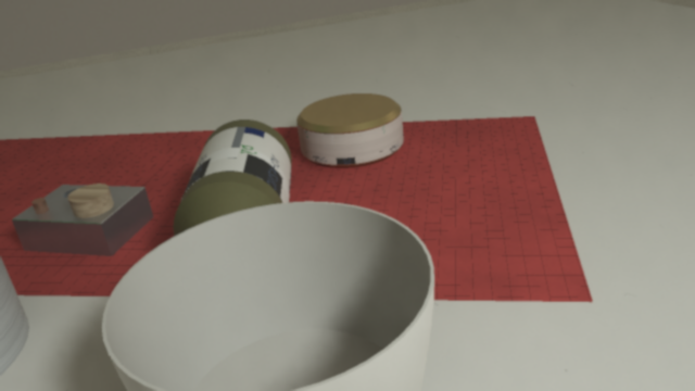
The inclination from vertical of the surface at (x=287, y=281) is 10 deg.
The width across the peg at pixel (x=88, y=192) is 1.0 inches.
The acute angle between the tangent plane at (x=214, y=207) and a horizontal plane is 33 deg.
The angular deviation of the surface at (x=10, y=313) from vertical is 0 deg.
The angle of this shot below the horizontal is 27 deg.
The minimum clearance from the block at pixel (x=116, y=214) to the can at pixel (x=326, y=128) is 5.0 inches.
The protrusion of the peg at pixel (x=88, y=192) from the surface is 0.5 inches.
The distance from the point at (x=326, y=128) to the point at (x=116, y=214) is 6.3 inches.
